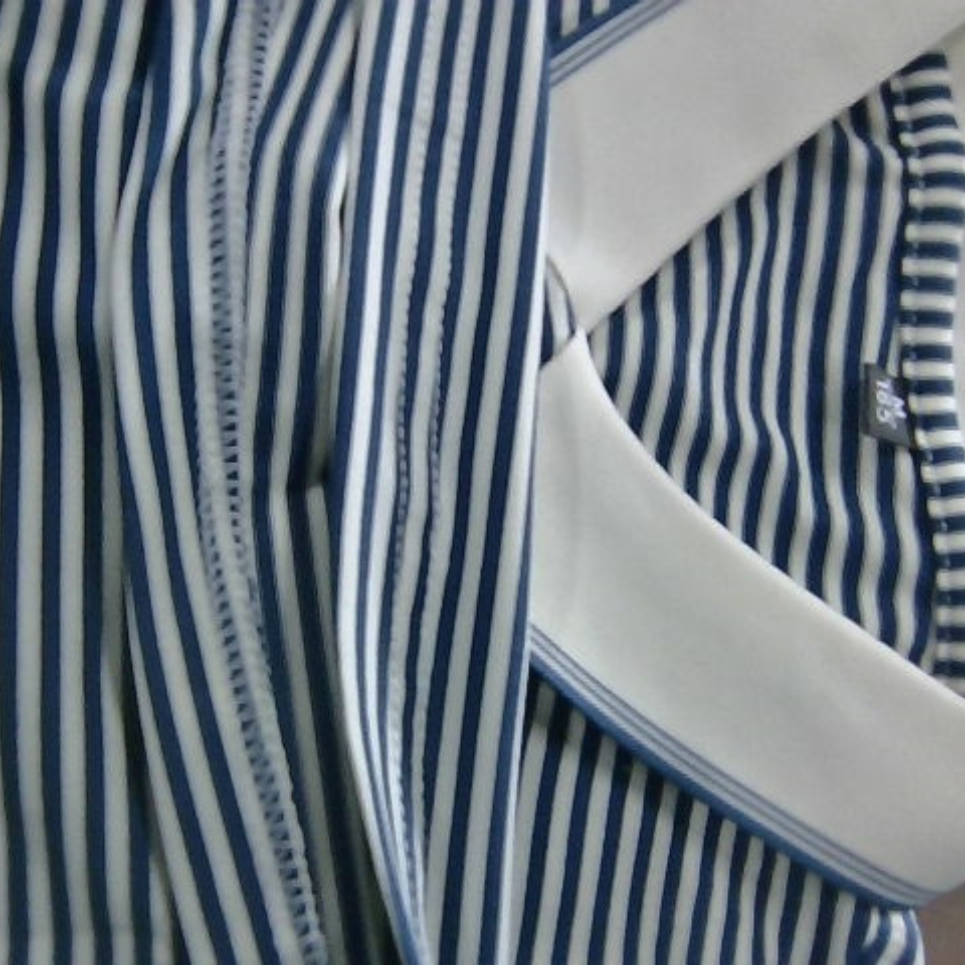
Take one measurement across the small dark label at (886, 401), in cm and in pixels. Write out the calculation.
Actual size ≈ 1.4 cm
Edge pixels: (886, 370), (886, 441)
Size in the image = 441 - 370 = 71 px
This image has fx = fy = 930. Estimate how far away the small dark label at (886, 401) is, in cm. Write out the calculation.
Distance from the camera = focal length * actual size / size in the image = 930 * 1.4 / 71 = 18.3 cm
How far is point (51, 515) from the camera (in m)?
0.145
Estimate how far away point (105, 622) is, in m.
0.146
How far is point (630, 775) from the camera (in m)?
0.162
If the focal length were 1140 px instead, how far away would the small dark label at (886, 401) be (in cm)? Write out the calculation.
Distance from the camera = focal length * actual size / size in the image = 1140 * 1.4 / 71 = 22.5 cm
